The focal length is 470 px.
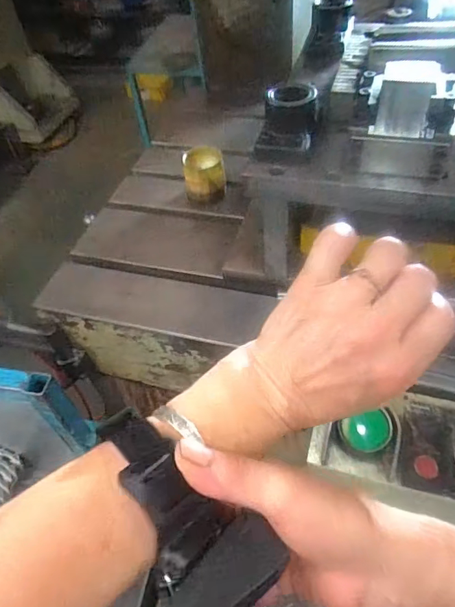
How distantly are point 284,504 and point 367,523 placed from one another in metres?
0.039

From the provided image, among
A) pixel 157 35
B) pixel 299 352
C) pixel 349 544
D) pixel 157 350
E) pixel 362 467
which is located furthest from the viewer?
pixel 157 35

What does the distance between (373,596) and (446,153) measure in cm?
52.1

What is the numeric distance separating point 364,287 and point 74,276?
718 millimetres

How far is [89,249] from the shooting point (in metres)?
0.917

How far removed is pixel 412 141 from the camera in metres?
0.585

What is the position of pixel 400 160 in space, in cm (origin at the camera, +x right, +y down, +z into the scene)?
(22.2, -18.4, 60.1)

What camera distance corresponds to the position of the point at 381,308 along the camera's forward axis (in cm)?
24.1

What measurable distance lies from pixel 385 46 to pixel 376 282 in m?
0.649

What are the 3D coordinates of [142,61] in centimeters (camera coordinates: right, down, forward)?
(-39.9, -114.2, 220.1)

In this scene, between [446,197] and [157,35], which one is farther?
[157,35]

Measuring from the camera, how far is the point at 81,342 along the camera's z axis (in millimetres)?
889

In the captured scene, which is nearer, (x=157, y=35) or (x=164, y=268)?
(x=164, y=268)

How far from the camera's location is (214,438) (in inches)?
9.50

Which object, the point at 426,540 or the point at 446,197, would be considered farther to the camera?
the point at 446,197

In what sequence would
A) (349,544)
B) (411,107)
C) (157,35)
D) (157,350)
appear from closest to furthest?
1. (349,544)
2. (411,107)
3. (157,350)
4. (157,35)

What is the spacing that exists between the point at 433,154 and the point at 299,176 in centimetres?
17.1

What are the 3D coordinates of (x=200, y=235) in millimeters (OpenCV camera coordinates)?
(-54, -138, 939)

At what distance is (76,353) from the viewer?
2.958 ft

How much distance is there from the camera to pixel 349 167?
0.628 meters

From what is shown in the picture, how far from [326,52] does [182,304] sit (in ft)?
1.765

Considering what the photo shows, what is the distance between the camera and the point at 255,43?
47.31 inches

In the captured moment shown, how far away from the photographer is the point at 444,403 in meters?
0.657
